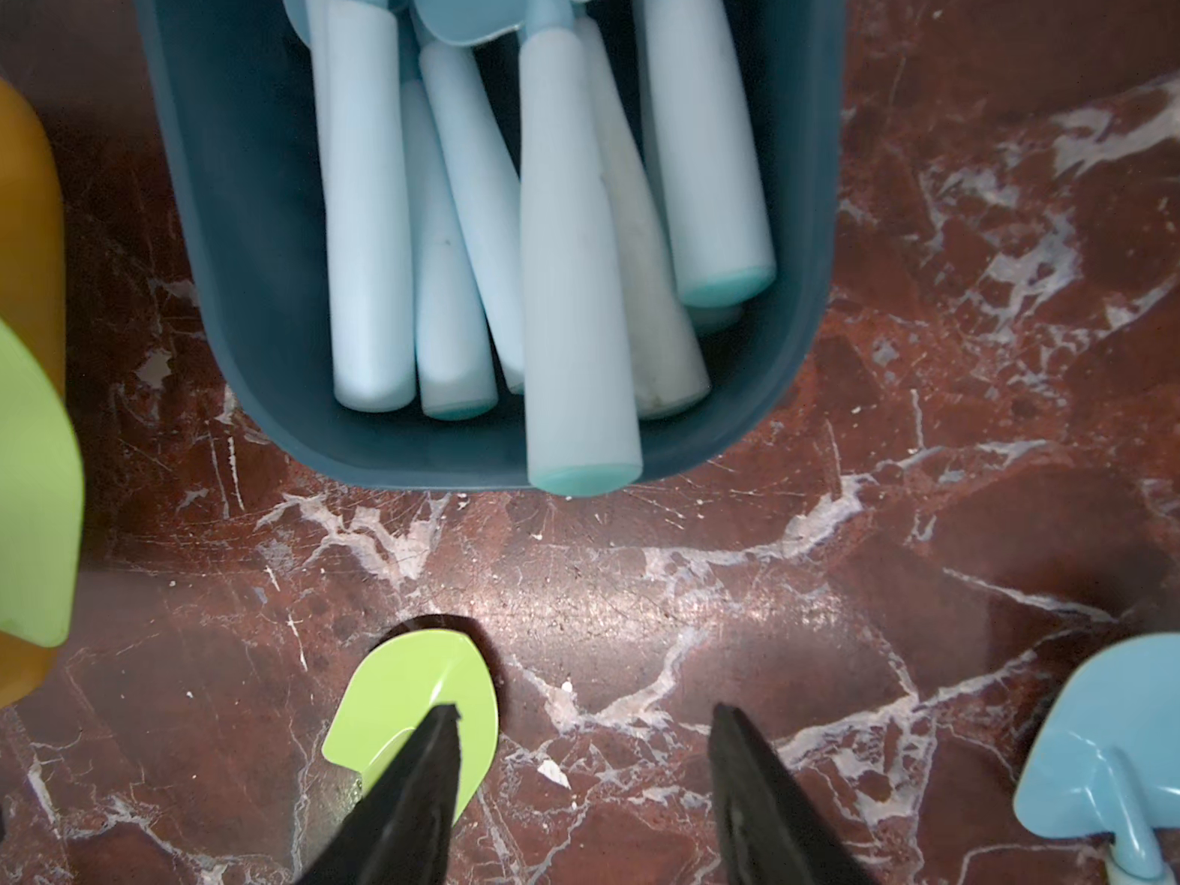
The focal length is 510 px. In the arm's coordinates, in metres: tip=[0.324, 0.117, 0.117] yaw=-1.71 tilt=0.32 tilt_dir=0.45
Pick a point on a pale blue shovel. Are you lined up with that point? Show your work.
Pale blue shovel: pixel (1145, 751)
Spot straight below the gripper: (636, 515)
Offset right in the image ≈ 0.181 m
Offset up in the image ≈ -0.068 m
Image right, in the arm's axes = (cos(yaw), sin(yaw)) = (cos(-1.71), sin(-1.71)) = (-0.139, -0.990)
Image up, in the arm's axes = (-sin(yaw), cos(yaw)) = (0.990, -0.139)
Move = offset right × image right + offset up × image up = 0.181 × (-0.139, -0.990) + (-0.068) × (0.990, -0.139) = (-0.092, -0.170) m
New position = tip + move = (0.324, 0.117) + (-0.092, -0.170) = (0.232, -0.053) m
Distance to move = √((-0.092)² + (-0.170)²) = 0.193 m
Lined up (within 0.02 m)? 0.193 ≥ 0.02, so no
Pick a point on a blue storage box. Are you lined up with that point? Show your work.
Blue storage box: pixel (229, 61)
Spot straight below the gripper: (636, 515)
Offset right in the image ≈ -0.122 m
Offset up in the image ≈ 0.140 m
Image right, in the arm's axes = (cos(yaw), sin(yaw)) = (cos(-1.71), sin(-1.71)) = (-0.139, -0.990)
Image up, in the arm's axes = (-sin(yaw), cos(yaw)) = (0.990, -0.139)
Move = offset right × image right + offset up × image up = -0.122 × (-0.139, -0.990) + 0.140 × (0.990, -0.139) = (0.156, 0.101) m
New position = tip + move = (0.324, 0.117) + (0.156, 0.101) = (0.480, 0.218) m
Distance to move = √(0.156² + 0.101²) = 0.186 m
Lined up (within 0.02 m)? 0.186 ≥ 0.02, so no
